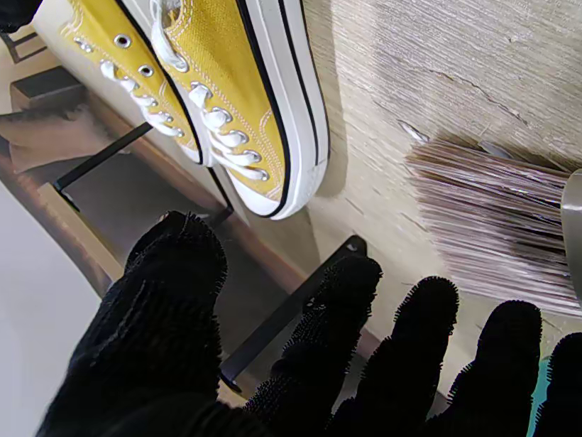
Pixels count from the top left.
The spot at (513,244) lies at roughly 155 millimetres from the camera.
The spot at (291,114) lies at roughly 210 millimetres from the camera.
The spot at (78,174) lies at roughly 419 millimetres from the camera.
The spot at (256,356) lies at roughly 284 millimetres from the camera.
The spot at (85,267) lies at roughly 590 millimetres from the camera.
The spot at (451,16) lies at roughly 128 millimetres from the camera.
